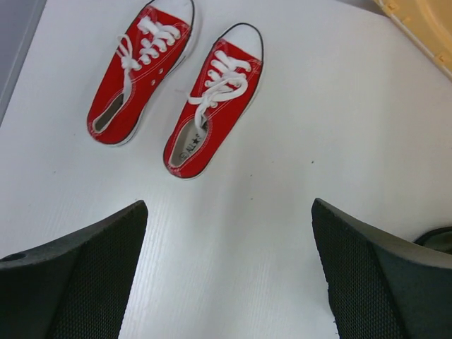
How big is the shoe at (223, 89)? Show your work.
Physical size ≈ 23.9 cm
Opposite edges: (183, 178), (253, 26)
Size in pixels = √((253 − 183)² + (178 − 26)²) = 167 px
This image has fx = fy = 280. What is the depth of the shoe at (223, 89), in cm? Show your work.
Distance from the camera = focal length × physical size / size in pixels = 280 × 23.9 / 167 = 40.1 cm
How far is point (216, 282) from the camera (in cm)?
39.1
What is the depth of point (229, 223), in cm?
40.4
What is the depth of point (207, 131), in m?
0.355
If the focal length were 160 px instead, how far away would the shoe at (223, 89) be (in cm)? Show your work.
Distance from the camera = focal length × physical size / size in pixels = 160 × 23.9 / 167 = 22.9 cm
